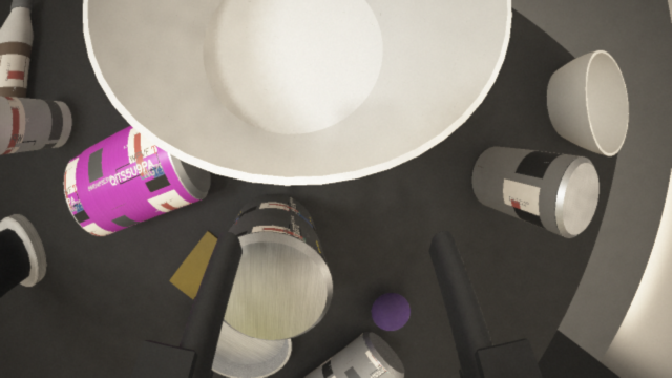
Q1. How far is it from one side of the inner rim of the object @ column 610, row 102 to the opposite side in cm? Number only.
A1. 12.0

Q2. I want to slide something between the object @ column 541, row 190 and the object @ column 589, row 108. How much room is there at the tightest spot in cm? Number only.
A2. 7.4

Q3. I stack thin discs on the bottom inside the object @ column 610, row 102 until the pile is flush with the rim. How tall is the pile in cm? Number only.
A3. 6.5

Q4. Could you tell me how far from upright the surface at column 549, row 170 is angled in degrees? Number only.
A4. 0

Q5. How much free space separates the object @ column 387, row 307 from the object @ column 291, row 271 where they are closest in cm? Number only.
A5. 8.2

